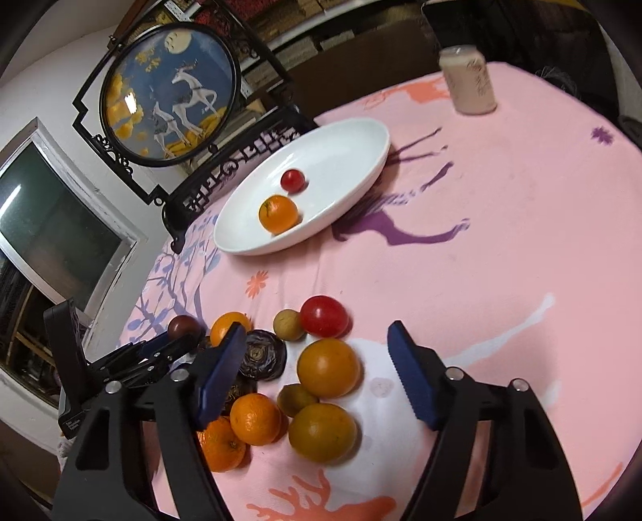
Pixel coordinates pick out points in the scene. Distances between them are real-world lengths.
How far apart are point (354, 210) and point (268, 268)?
0.106m

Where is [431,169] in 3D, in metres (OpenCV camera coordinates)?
(0.112, -0.090, 0.211)

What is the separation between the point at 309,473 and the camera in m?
0.110

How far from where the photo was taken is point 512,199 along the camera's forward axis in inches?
5.65

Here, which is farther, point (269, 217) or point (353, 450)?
point (269, 217)

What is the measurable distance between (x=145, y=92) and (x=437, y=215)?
52.8 cm

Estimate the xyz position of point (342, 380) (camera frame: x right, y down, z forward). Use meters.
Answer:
(0.014, 0.065, 0.123)

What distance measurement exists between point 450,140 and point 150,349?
0.404m

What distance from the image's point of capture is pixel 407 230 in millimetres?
188

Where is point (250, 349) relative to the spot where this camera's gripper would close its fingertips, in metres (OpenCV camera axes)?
(-0.051, 0.029, 0.042)

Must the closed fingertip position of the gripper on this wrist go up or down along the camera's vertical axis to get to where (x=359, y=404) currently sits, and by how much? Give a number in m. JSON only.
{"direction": "down", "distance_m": 0.049}

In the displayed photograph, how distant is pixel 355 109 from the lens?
42.9 cm

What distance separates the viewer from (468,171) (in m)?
0.185

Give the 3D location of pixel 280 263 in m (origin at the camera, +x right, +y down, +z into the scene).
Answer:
(-0.037, 0.002, 0.247)

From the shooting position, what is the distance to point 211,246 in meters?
0.377

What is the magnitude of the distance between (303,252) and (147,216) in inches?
53.71

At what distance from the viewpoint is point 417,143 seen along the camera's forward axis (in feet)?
0.825

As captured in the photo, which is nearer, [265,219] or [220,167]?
[265,219]

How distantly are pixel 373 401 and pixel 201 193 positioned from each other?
1.680 ft

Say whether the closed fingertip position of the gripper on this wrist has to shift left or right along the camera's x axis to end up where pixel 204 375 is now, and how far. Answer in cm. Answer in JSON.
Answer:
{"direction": "left", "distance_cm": 4.0}

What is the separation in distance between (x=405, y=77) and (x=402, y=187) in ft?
3.045

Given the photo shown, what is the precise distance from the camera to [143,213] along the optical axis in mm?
1144

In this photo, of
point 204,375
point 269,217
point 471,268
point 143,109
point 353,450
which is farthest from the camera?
point 143,109

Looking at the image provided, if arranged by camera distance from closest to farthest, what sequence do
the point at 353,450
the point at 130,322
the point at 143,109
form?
the point at 353,450
the point at 143,109
the point at 130,322

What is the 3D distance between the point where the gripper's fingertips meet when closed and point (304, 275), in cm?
9.4

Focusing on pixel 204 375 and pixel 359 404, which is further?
pixel 359 404

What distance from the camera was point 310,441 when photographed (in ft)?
0.328
